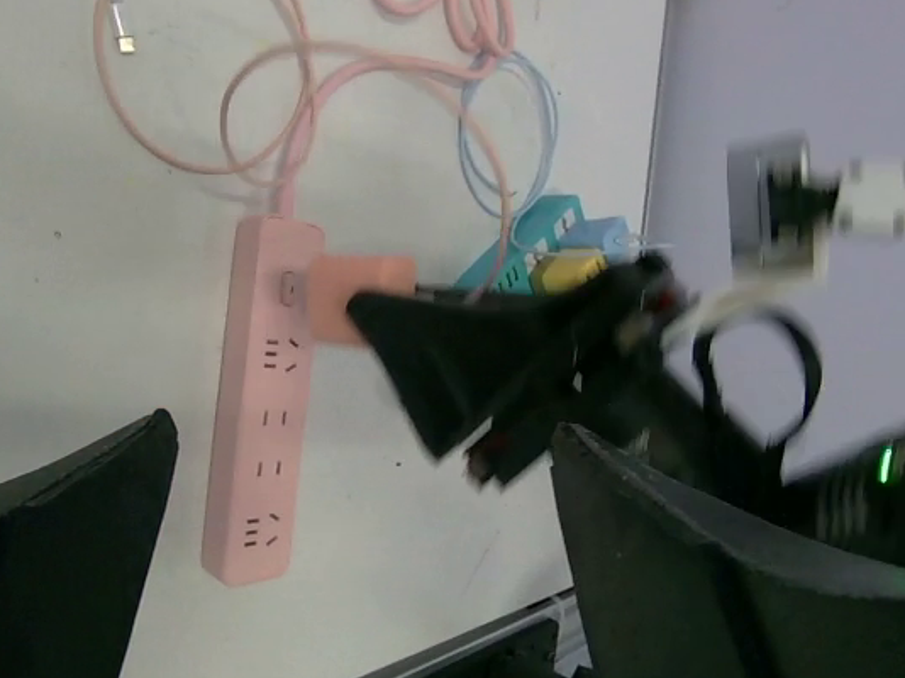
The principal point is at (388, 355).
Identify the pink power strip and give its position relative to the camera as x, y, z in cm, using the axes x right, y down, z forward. -6.6, 1.1, 35.5
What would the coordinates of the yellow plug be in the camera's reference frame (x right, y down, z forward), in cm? 13.3, -6.7, 50.5
